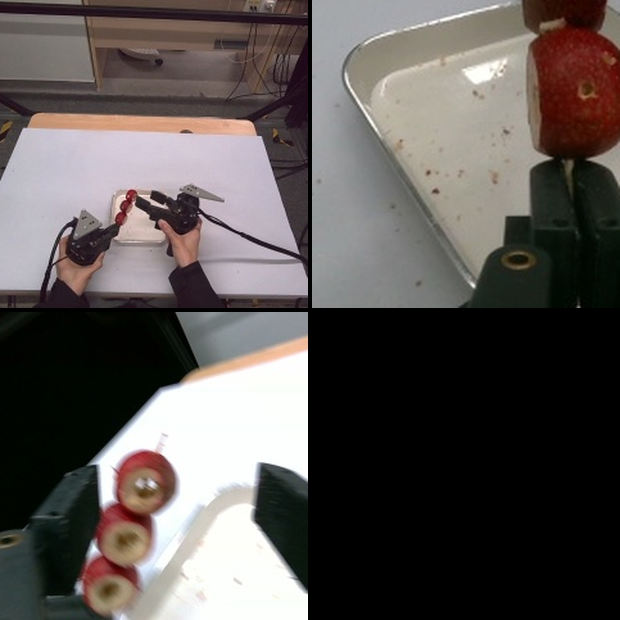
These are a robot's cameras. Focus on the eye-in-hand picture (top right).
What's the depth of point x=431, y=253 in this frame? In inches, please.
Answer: Roughly 5.8 in.
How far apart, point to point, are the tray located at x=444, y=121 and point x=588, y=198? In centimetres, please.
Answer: It's about 11.2 cm.
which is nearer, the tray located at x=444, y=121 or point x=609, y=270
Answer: Point x=609, y=270 is nearer the lens.
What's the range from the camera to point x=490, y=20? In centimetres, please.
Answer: Around 22.1 cm.
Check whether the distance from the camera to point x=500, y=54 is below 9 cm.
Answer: no
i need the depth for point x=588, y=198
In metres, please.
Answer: 0.083 m from the camera.
